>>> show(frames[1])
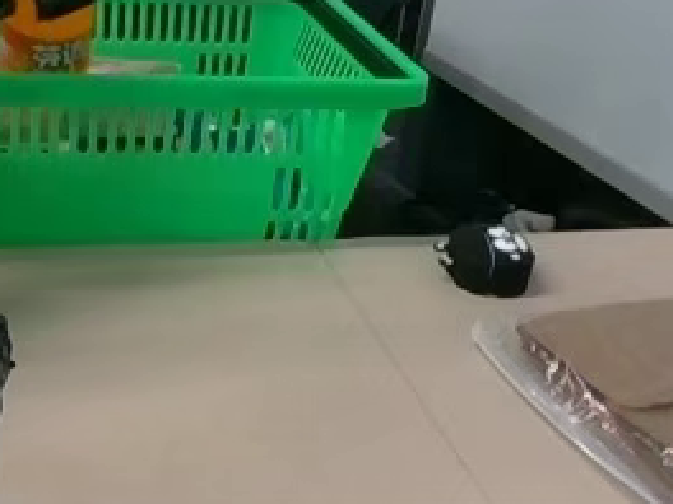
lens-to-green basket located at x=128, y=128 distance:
622 millimeters
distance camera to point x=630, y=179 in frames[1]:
997 millimeters
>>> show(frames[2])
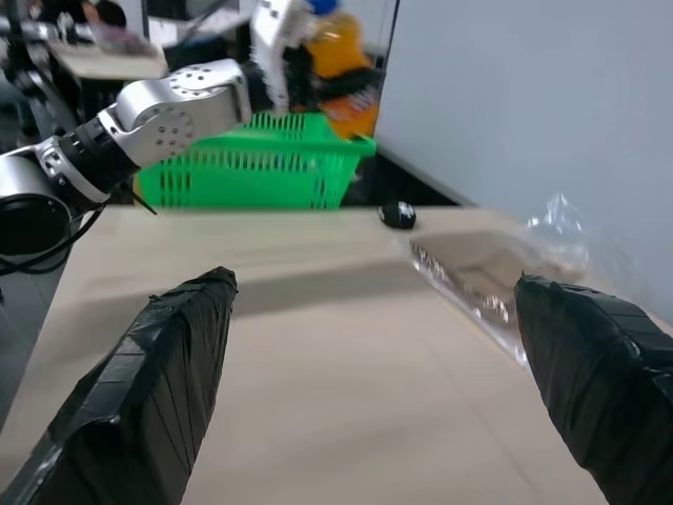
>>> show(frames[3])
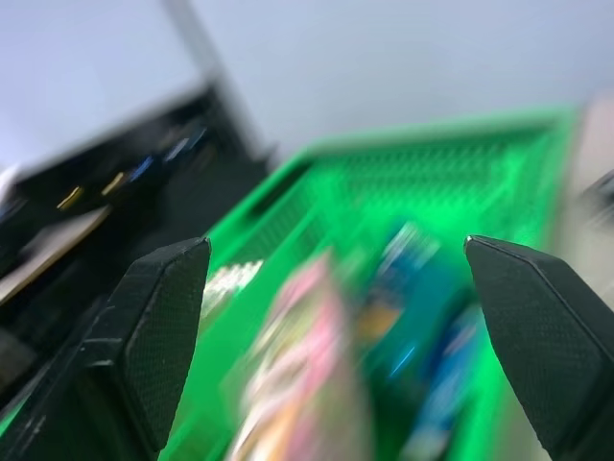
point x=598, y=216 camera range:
323 millimeters
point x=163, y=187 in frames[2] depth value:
618 millimeters
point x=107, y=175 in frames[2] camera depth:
338 millimeters
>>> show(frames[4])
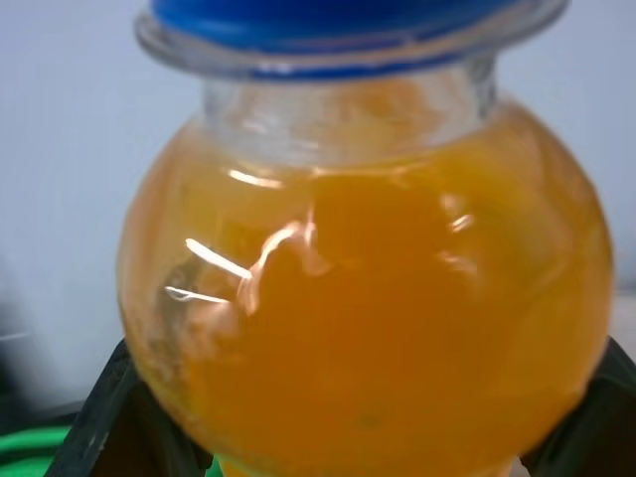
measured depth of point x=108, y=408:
63 millimeters
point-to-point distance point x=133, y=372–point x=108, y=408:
8 millimeters
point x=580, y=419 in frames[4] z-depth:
67 millimeters
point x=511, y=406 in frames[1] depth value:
546 millimeters
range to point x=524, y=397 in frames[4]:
80 millimeters
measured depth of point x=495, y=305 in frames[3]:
87 millimeters
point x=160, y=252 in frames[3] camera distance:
86 millimeters
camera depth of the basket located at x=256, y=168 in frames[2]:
645 millimeters
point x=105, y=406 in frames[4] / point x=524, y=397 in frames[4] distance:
79 millimeters
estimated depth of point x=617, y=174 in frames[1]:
1013 millimeters
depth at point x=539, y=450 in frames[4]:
77 millimeters
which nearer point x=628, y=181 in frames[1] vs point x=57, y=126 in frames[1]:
point x=57, y=126 in frames[1]
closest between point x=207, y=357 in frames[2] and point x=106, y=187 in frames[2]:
point x=207, y=357 in frames[2]
